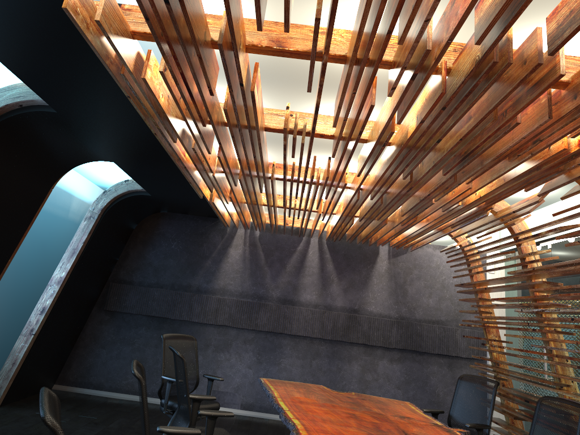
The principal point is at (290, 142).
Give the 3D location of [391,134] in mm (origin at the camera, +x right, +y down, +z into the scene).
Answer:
(715, -60, 3513)

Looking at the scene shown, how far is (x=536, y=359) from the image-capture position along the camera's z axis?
519 centimetres

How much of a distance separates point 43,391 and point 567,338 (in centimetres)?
666

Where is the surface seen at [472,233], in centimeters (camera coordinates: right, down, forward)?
(232, 115, 634)

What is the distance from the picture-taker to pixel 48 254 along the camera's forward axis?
8.35 metres

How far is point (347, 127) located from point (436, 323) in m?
5.92

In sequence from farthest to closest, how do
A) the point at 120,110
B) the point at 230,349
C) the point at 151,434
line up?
1. the point at 230,349
2. the point at 151,434
3. the point at 120,110

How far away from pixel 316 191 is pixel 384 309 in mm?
4043

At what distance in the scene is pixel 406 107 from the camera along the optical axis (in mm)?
3064

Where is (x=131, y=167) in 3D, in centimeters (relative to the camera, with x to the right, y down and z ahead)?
(-189, 29, 594)

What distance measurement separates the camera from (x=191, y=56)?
281cm

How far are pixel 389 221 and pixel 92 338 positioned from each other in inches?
208

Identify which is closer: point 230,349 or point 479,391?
point 479,391

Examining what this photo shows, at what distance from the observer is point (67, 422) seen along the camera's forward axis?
243 inches

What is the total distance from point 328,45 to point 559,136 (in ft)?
5.82

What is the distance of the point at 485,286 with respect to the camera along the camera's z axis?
7022 mm

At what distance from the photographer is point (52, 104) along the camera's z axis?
165 inches

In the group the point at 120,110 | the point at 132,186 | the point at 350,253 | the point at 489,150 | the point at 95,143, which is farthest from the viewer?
the point at 350,253

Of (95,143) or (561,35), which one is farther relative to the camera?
(95,143)

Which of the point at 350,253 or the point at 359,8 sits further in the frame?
the point at 350,253

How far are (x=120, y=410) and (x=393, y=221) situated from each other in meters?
4.80

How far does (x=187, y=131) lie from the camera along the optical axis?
4456mm

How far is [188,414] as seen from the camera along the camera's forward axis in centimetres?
396
